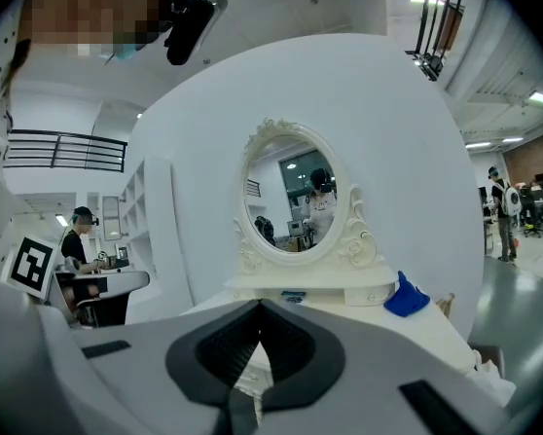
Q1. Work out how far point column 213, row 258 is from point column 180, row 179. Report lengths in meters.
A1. 0.739

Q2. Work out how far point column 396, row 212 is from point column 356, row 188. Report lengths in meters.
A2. 0.186

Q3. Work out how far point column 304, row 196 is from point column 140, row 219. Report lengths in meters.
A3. 1.395

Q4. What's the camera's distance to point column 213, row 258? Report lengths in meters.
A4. 0.917

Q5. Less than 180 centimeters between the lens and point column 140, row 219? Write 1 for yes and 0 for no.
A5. 1

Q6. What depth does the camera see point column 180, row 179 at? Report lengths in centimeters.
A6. 110.3

